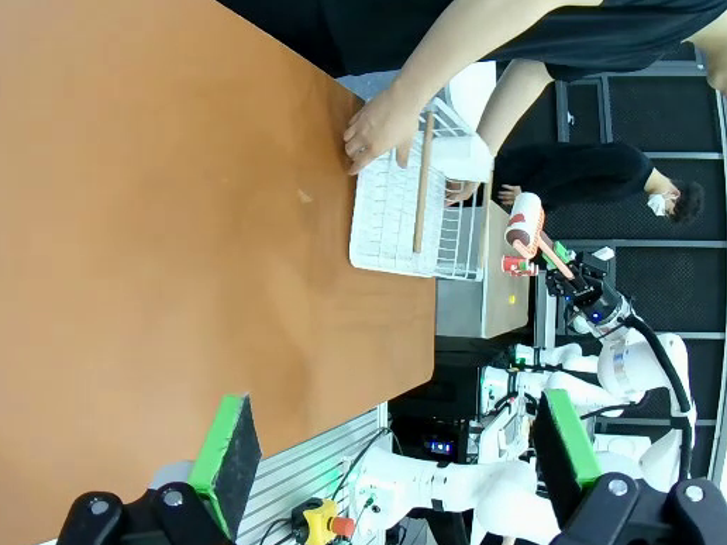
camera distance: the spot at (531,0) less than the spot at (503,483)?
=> Yes
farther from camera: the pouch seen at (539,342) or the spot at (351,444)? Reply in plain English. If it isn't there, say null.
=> null
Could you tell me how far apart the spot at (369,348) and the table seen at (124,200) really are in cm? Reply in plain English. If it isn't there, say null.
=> I'd say 59.1 centimetres.
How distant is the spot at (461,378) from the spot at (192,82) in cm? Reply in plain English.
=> Somewhere around 179.5 centimetres.
